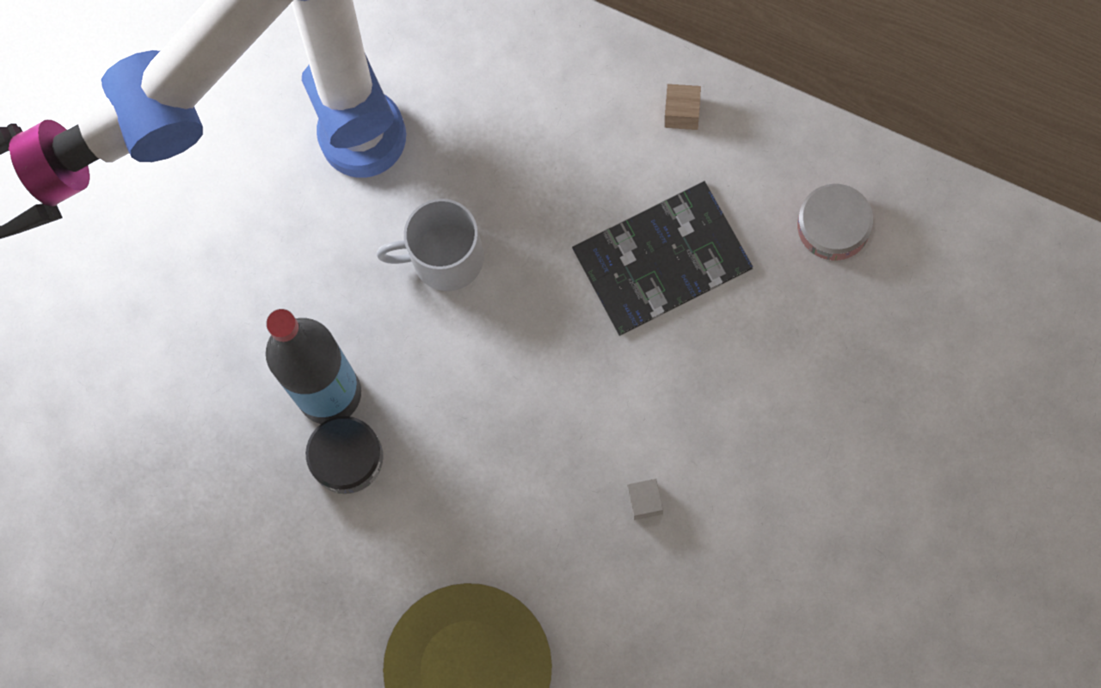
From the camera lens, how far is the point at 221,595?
2.21m

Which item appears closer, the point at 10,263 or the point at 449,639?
the point at 449,639

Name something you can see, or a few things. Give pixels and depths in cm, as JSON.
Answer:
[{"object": "bottle", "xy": [310, 366], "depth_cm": 205.4}]

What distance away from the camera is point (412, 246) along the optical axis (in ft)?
7.45

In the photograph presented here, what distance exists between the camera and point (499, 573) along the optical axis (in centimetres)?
219.9

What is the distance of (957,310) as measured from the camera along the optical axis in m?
2.25

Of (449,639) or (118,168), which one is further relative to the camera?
(118,168)

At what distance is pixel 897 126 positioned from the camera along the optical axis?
295.4cm

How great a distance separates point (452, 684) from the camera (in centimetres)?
216.5

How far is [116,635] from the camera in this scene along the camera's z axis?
220.3 cm

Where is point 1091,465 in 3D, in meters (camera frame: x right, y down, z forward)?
(0.607, 0.137, 2.196)

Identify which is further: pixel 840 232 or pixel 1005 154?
pixel 1005 154

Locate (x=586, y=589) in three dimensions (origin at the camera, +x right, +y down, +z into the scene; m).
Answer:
(0.040, 0.275, 2.189)

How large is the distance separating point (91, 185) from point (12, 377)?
0.25m

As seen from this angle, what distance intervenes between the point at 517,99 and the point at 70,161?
57.5 centimetres

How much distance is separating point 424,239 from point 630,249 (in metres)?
0.24

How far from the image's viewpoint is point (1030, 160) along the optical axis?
2.93 m

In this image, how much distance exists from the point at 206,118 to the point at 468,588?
659mm
